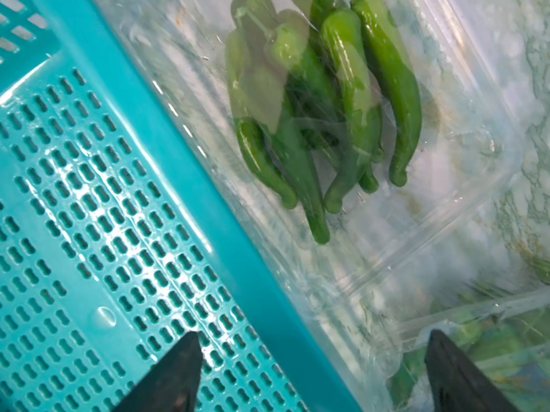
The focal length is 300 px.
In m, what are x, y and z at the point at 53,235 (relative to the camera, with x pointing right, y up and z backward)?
(-0.133, -0.015, -0.197)

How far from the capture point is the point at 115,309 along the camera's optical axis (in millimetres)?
204

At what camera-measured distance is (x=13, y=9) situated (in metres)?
0.144

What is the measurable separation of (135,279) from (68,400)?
0.084 meters

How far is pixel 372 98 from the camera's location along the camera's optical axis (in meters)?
0.145

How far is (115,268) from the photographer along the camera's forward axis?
0.200 meters

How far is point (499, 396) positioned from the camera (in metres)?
0.067

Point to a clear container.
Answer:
[463, 112]

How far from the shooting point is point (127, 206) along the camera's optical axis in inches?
7.69

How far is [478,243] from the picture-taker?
0.197 m

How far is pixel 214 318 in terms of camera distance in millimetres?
205

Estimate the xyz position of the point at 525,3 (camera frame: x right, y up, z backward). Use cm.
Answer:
(16.7, 12.6, -17.3)

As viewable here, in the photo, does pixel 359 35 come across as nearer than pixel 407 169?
Yes

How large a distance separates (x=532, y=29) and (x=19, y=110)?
32.7 cm

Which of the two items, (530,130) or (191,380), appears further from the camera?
(530,130)

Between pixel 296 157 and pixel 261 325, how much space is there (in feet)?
0.281

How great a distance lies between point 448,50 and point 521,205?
113mm

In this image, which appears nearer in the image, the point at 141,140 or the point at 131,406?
the point at 131,406
